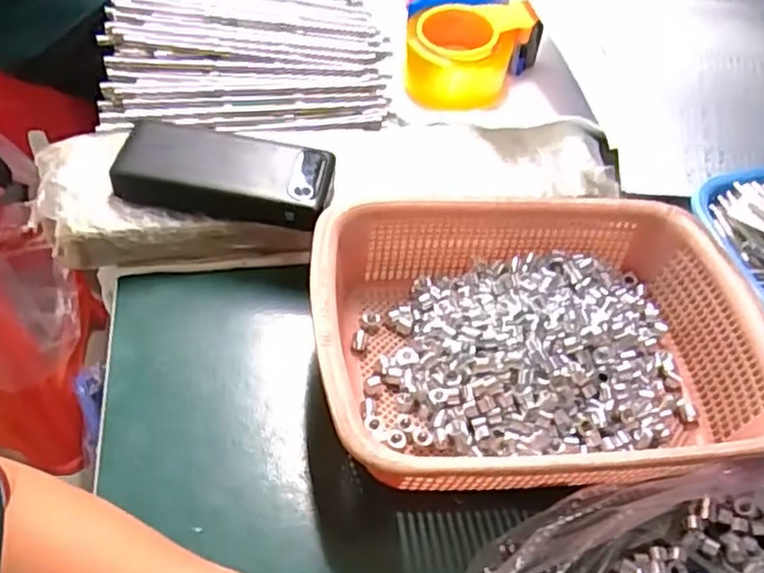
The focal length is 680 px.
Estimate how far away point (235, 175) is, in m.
0.496
